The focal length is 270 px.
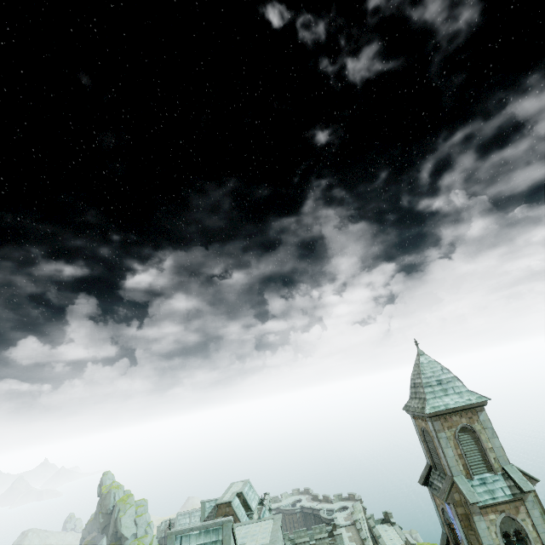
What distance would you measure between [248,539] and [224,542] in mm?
3581

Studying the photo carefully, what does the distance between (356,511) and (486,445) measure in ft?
168

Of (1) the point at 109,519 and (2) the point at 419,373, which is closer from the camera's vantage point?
(2) the point at 419,373

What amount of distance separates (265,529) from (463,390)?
74.6 feet

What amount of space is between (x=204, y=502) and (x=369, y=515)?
2634cm

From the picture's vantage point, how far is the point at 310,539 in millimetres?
42219

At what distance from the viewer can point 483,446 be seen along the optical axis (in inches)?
907

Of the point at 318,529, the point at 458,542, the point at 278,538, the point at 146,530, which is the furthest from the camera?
the point at 146,530

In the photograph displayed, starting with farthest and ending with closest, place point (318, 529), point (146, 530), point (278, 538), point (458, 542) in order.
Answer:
point (146, 530) > point (318, 529) > point (278, 538) > point (458, 542)

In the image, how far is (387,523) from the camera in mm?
42844

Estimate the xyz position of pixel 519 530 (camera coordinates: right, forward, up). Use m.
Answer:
(18.41, 20.28, -19.17)

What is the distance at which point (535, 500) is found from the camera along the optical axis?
70.1 feet

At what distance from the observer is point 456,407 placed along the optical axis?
79.2 ft

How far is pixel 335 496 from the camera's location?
6669 cm

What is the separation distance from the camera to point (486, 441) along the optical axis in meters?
23.2

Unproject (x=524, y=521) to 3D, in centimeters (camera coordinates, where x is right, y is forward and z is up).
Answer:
(1891, 2041, -1865)

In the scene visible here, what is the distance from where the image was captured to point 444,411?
24.1 metres

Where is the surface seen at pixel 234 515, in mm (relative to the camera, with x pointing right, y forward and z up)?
(-5480, 39406, -35158)

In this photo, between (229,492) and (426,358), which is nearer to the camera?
(426,358)

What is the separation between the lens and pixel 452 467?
2269 centimetres

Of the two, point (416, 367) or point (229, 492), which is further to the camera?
point (229, 492)

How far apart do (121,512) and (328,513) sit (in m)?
52.6

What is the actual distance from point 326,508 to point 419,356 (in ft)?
194
